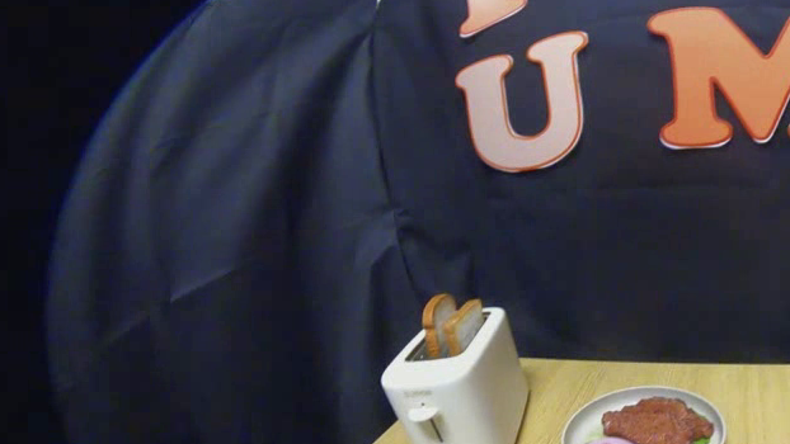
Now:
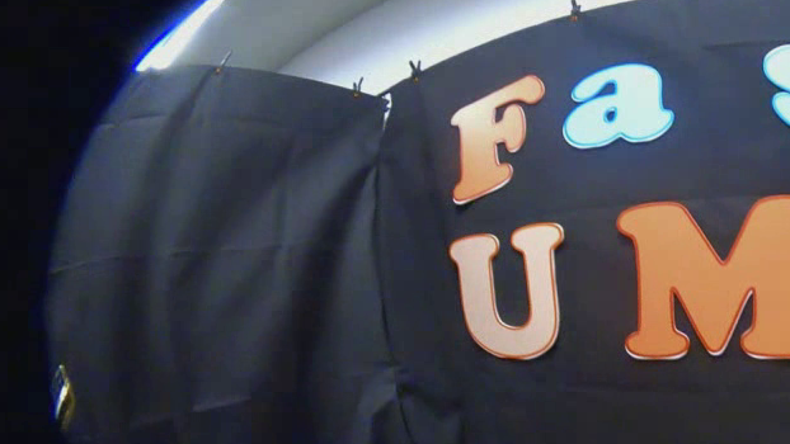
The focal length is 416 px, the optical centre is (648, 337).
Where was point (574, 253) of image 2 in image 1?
[599, 57]
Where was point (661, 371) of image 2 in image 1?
[700, 163]
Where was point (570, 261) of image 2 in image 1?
[594, 66]
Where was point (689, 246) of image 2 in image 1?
[728, 42]
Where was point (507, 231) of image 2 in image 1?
[522, 47]
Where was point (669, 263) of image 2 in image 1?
[708, 56]
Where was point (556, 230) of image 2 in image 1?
[579, 36]
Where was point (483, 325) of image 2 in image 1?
[493, 142]
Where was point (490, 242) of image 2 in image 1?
[503, 61]
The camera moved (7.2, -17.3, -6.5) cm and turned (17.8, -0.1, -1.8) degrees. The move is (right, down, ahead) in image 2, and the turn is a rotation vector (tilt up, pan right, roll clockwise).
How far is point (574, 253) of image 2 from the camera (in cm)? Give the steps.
Same point in image 1: (599, 57)
Lens distortion: too large to triangulate
Estimated depth ≈ 76.2 cm
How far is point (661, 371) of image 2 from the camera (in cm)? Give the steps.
Same point in image 1: (700, 163)
Lens distortion: too large to triangulate
Estimated depth ≈ 74.3 cm
